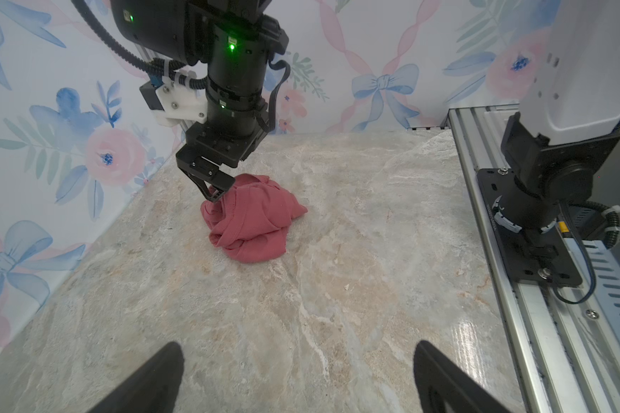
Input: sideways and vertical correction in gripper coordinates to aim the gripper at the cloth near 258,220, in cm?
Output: 5.9 to the left and 8.4 down
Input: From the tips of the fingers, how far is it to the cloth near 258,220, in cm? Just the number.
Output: 28.5
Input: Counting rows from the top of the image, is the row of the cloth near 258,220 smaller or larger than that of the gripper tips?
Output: smaller
